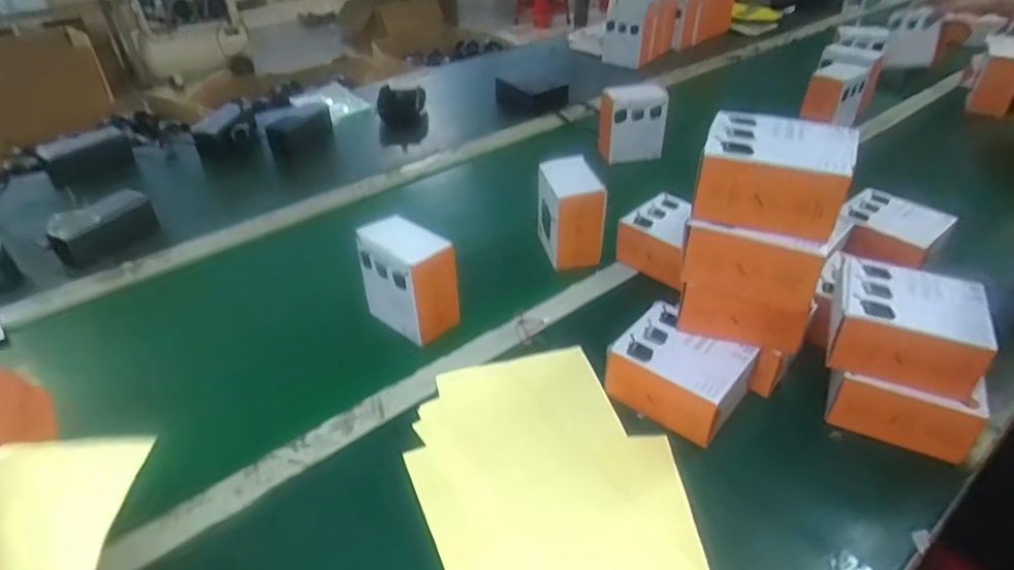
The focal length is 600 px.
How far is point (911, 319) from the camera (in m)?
0.506
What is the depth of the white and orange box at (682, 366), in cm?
59.6
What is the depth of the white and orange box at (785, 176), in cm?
50.6
